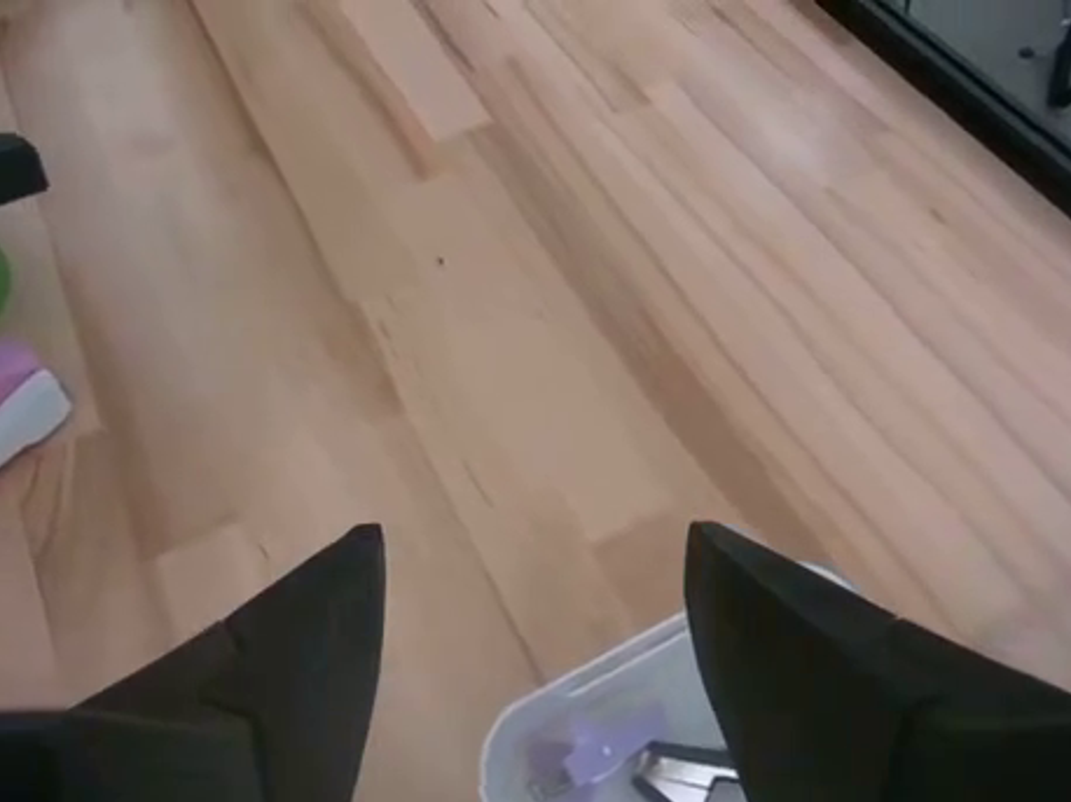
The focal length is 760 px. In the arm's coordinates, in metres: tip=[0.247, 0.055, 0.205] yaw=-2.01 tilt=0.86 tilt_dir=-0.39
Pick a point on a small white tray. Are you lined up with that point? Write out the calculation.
Small white tray: at (524, 704)
Spot straight below the gripper: (531, 707)
Gap right in the image ≈ -0.002 m
Gap up in the image ≈ 0.000 m
Image right, in the arm's axes = (cos(yaw), sin(yaw)) = (cos(-2.01), sin(-2.01)) = (-0.425, -0.905)
Image up, in the arm's axes = (-sin(yaw), cos(yaw)) = (0.905, -0.425)
Move = gap right × image right + gap up × image up = -0.002 × (-0.425, -0.905) + 0.000 × (0.905, -0.425) = (0.001, 0.002) m
Goal = tip + move = (0.247, 0.055) + (0.001, 0.002) = (0.248, 0.057) m
Length of the move = √(0.001² + 0.002²) = 0.002 m
Lined up (within 0.02 m)? 0.002 < 0.02, so yes
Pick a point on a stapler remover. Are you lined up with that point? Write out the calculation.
Stapler remover: at (672, 775)
Spot straight below the gripper: (531, 707)
Gap right in the image ≈ 0.053 m
Gap up in the image ≈ -0.015 m
Image right, in the arm's axes = (cos(yaw), sin(yaw)) = (cos(-2.01), sin(-2.01)) = (-0.425, -0.905)
Image up, in the arm's axes = (-sin(yaw), cos(yaw)) = (0.905, -0.425)
Move = gap right × image right + gap up × image up = 0.053 × (-0.425, -0.905) + (-0.015) × (0.905, -0.425) = (-0.036, -0.042) m
Goal = tip + move = (0.247, 0.055) + (-0.036, -0.042) = (0.211, 0.013) m
Length of the move = √((-0.036)² + (-0.042)²) = 0.055 m
Lined up (within 0.02 m)? 0.055 ≥ 0.02, so no
